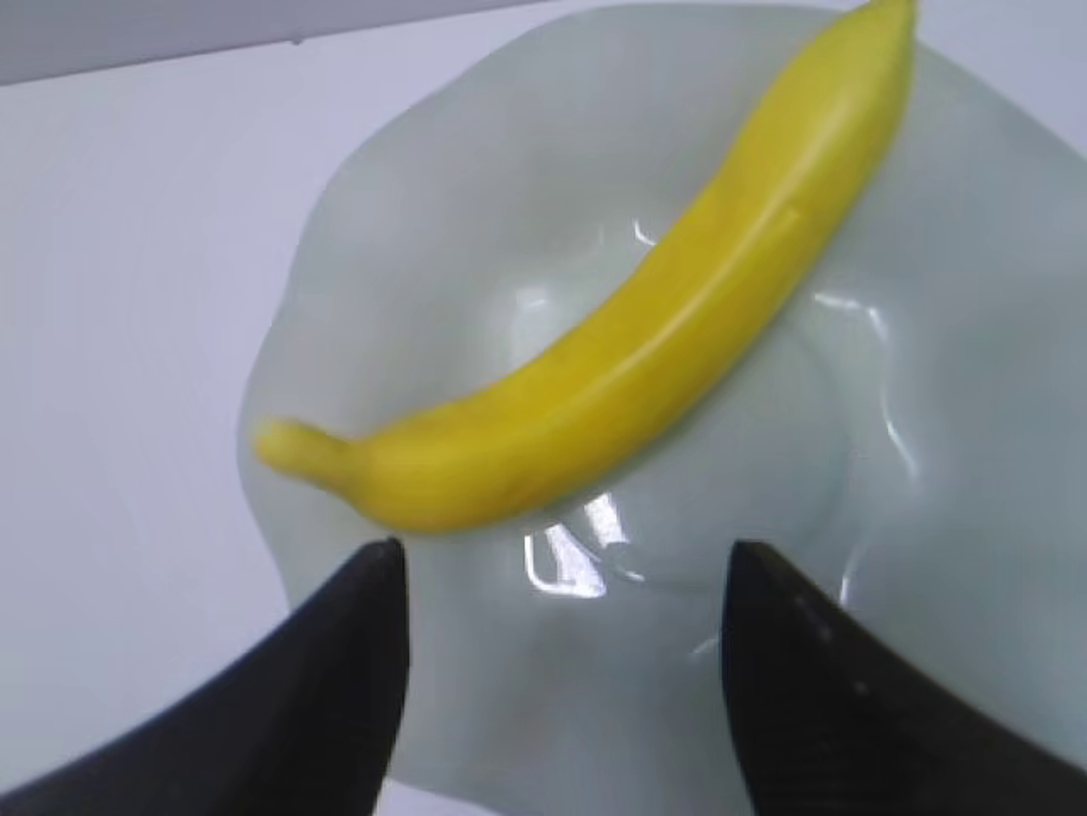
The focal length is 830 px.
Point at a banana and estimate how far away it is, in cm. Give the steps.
Position in the image: (484, 458)
Opposite edges: (353, 505), (899, 120)
Span in the image = sqrt((899 - 353)^2 + (505 - 120)^2) = 668 px
True span: about 16.4 cm
Distance from the camera = focal length * true span / span in the image = 830 * 16.4 / 668 = 20.4 cm
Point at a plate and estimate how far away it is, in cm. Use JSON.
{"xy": [895, 437], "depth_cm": 23.6}
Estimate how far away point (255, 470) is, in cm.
20.7
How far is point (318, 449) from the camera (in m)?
0.202
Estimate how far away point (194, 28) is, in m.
0.290
